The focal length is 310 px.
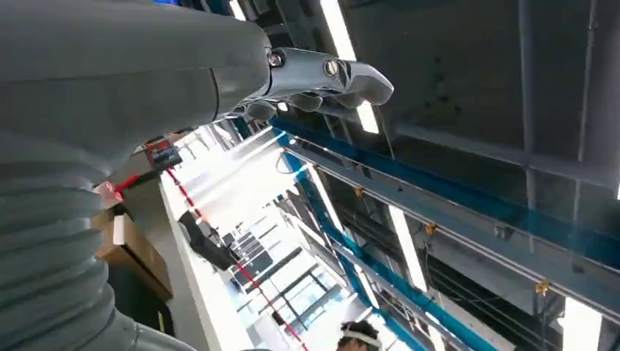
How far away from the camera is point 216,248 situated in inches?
30.78

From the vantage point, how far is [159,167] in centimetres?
109.0
